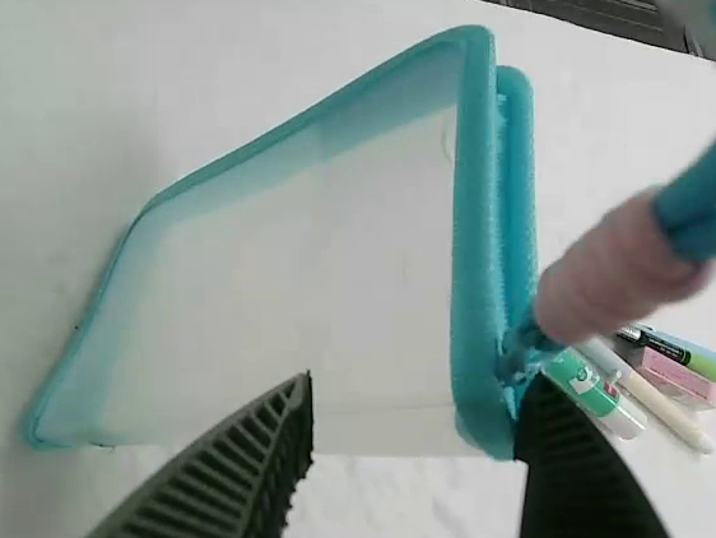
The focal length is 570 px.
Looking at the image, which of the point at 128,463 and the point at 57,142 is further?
the point at 57,142

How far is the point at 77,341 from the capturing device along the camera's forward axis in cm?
26.9

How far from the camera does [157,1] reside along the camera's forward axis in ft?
1.168

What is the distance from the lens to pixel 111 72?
0.327 meters

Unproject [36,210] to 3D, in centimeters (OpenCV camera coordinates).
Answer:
(-16.0, -2.9, 28.3)

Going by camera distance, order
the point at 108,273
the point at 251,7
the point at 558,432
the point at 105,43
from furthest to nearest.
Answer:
1. the point at 251,7
2. the point at 105,43
3. the point at 108,273
4. the point at 558,432

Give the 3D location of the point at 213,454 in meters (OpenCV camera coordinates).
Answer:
(-0.025, 0.032, 0.097)

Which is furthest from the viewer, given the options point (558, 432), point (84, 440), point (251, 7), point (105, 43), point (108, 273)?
point (251, 7)

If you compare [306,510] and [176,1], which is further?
[176,1]

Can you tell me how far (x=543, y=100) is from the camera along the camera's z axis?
1.478 feet

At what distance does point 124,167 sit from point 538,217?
270 millimetres

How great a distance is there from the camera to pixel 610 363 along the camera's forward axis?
367mm

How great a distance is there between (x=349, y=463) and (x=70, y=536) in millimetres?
129

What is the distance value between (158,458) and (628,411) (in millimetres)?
274

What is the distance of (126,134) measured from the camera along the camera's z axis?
0.316 metres

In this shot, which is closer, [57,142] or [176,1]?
[57,142]

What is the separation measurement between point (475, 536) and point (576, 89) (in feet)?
1.142

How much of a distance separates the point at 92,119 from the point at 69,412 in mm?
159

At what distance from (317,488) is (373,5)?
1.080 ft

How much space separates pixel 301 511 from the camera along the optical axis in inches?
10.86

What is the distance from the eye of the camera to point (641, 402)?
0.370 meters

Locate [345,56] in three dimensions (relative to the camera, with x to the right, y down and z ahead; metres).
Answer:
(-0.008, -0.144, 0.392)

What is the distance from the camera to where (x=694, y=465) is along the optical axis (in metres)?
0.367
